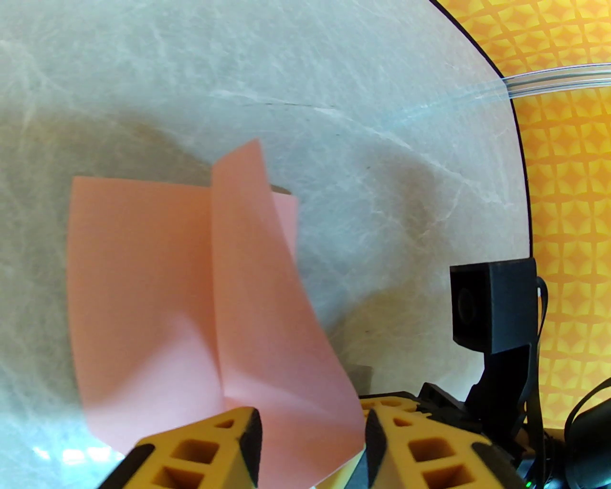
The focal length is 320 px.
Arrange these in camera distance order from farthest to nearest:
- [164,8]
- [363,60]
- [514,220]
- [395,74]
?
[514,220], [395,74], [363,60], [164,8]

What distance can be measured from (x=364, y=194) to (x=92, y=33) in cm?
16.7

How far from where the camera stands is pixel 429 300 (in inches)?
8.71

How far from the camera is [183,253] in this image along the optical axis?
116 millimetres

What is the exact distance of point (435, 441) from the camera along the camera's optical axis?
2.60 inches

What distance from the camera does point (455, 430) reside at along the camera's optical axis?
0.220ft

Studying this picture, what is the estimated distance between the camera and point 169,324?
112mm

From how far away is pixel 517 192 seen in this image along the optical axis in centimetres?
39.4

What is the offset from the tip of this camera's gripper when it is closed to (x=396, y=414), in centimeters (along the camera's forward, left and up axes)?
(-1.3, -3.1, 0.2)

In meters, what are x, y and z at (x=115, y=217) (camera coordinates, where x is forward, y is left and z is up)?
(0.100, 0.068, 0.014)

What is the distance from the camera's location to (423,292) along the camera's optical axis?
0.215m

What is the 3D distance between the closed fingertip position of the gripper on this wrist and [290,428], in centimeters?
3.7

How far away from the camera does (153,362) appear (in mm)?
108

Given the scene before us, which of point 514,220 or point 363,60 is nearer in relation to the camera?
point 363,60

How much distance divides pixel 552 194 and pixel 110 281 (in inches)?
25.71

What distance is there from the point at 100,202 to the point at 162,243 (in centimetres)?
2.9

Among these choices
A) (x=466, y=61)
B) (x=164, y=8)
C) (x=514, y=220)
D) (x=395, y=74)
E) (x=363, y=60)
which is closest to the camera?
(x=164, y=8)

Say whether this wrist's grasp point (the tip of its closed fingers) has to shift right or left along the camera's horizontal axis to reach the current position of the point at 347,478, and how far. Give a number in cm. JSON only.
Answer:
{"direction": "right", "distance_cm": 2.3}

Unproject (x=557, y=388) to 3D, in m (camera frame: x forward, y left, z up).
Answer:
(0.428, -0.502, -0.261)

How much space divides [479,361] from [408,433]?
0.950 ft

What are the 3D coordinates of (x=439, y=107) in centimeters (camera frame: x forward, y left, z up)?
(24.1, -11.9, 13.2)

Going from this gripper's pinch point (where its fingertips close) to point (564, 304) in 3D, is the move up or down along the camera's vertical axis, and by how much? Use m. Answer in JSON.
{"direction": "down", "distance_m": 0.044}

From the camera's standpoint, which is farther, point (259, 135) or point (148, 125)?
point (259, 135)

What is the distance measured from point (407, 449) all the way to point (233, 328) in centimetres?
8.1

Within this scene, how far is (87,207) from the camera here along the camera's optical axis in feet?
0.304

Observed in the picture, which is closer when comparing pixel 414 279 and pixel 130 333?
pixel 130 333
